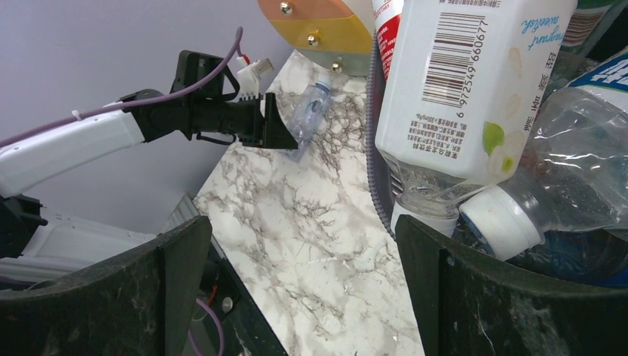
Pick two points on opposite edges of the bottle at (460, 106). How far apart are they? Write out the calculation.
Physical size ≈ 5.6 cm
Opposite edges: (385, 90), (531, 123)
Size in pixels = √((531 - 385)² + (123 - 90)²) = 150 px
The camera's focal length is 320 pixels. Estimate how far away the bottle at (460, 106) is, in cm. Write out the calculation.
Depth = focal length × physical size / size in pixels = 320 × 5.6 / 150 = 11.9 cm
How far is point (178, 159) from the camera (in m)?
0.83
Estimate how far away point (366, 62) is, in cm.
55.8
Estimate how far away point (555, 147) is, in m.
0.12
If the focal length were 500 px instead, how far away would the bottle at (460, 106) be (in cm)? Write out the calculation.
Depth = focal length × physical size / size in pixels = 500 × 5.6 / 150 = 18.7 cm
